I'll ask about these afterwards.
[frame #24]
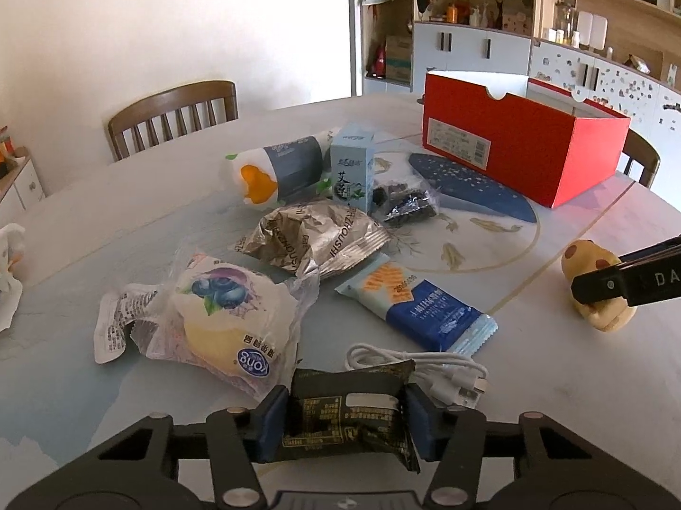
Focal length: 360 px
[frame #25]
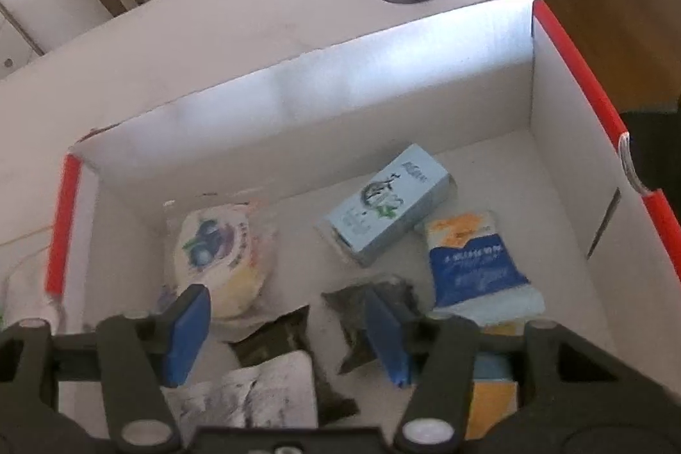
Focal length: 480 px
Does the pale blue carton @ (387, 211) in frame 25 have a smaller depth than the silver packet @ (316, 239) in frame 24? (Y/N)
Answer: N
